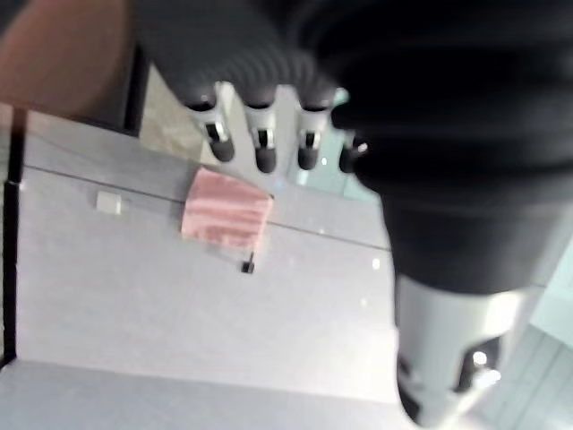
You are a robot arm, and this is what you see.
* **depth gap the surface at [264, 362] vs the surface at [183, 210]:** 30.9cm.
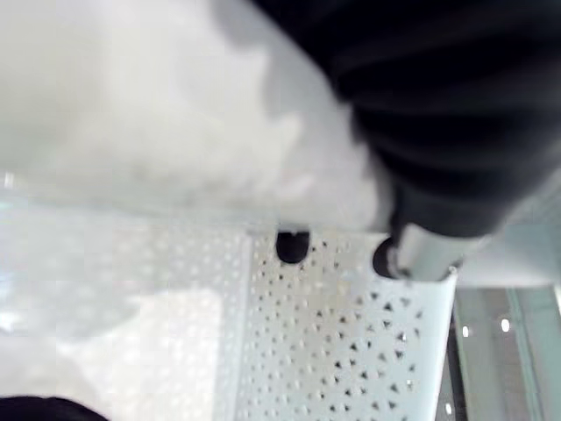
* **depth gap the surface at [414, 299] vs the surface at [41, 103]:** 10.4cm.
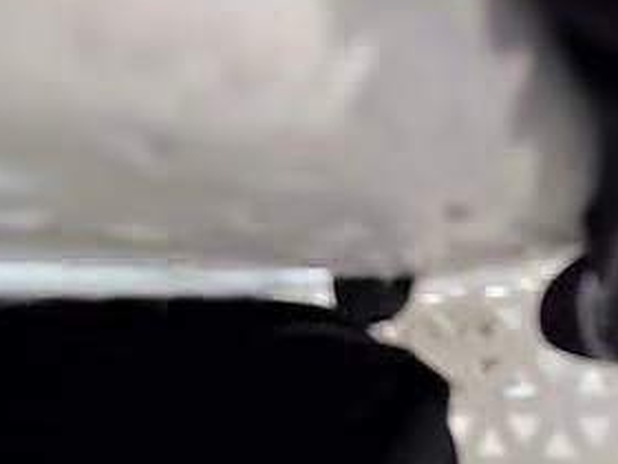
* **depth gap the surface at [23, 281] vs the surface at [407, 160]:** 3.8cm.
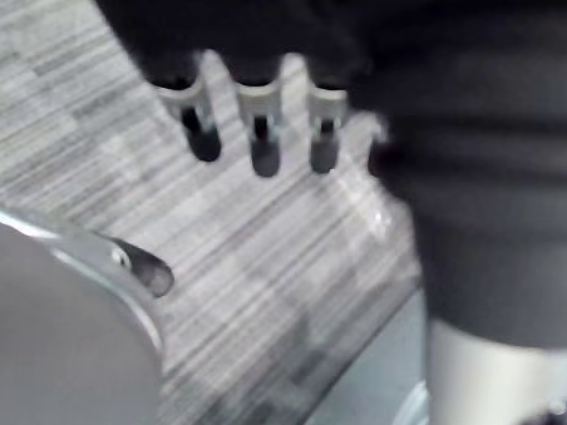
* **depth gap the surface at [69, 209] vs the surface at [95, 329]:** 40.1cm.
